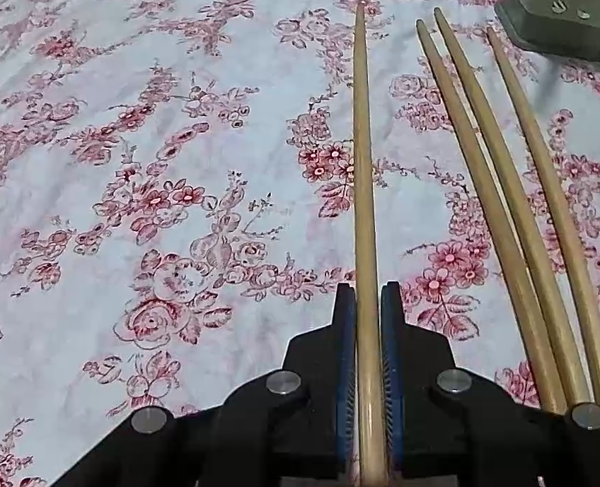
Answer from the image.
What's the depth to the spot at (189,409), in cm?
11.6cm
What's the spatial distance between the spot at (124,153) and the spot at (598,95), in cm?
23.7cm
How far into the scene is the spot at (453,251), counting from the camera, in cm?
14.0cm
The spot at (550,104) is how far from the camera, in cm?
17.9cm
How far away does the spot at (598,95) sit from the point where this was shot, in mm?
184mm
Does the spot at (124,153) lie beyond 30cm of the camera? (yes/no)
no
